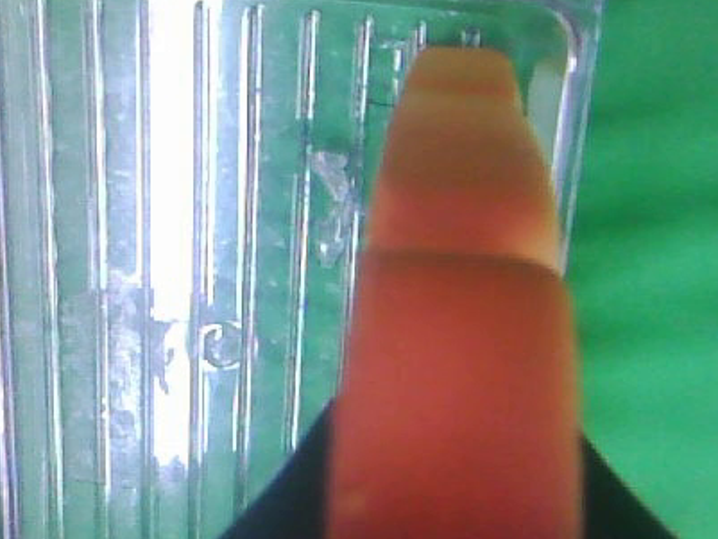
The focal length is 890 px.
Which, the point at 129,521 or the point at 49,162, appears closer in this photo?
the point at 49,162

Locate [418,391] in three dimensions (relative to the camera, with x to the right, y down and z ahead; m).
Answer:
(0.004, 0.009, 0.068)

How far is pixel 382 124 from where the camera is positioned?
181 millimetres

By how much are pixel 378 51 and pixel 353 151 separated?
0.069ft

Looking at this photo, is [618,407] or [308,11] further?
[618,407]

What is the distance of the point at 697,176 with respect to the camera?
17.7cm

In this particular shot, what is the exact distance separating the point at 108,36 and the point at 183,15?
1.5 centimetres

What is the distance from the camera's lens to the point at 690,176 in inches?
6.99

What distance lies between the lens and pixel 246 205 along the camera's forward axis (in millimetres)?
188

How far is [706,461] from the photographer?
197 mm

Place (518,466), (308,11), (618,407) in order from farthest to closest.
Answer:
(618,407) → (308,11) → (518,466)

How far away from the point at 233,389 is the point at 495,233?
0.436ft

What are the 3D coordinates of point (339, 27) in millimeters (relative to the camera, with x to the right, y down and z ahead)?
(-4, -47, 173)

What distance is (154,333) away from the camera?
200 millimetres

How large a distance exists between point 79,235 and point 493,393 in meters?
0.15

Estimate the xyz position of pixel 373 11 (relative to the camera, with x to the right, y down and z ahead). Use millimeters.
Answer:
(3, -50, 171)

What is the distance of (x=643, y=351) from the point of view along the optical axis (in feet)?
0.62

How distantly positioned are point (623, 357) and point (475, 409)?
13.4 cm

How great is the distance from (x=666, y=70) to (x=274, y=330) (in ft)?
0.32

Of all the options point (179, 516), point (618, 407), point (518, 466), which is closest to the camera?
point (518, 466)

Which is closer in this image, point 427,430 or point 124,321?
point 427,430

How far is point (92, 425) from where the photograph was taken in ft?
0.69

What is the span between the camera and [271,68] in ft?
0.58
